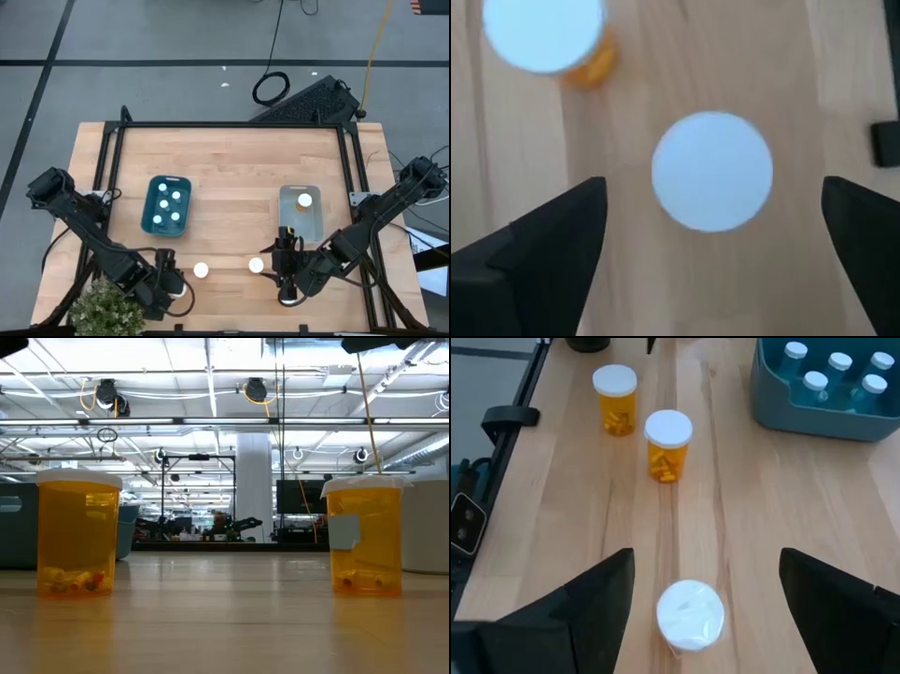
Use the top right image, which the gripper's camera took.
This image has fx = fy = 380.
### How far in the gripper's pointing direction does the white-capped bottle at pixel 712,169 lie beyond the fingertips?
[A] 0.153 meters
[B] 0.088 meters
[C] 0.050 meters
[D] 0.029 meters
D

